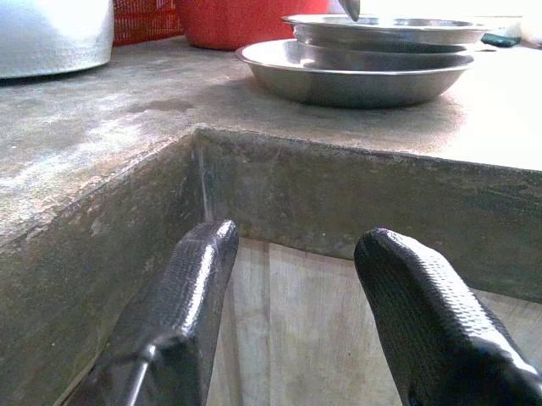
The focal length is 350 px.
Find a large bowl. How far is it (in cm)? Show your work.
Location: (326, 34)
Edges: (293, 28), (479, 39)
Apparent size = sqrt((479 - 293)^2 + (39 - 28)^2) = 186 px
Real size ≈ 13.7 cm
Distance = focal length * real size / apparent size = 350 * 13.7 / 186 = 25.8 cm
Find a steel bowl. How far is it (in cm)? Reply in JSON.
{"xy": [354, 90], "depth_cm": 22.3}
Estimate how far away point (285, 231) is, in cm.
22.2
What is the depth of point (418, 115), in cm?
22.8
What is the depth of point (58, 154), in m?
0.175
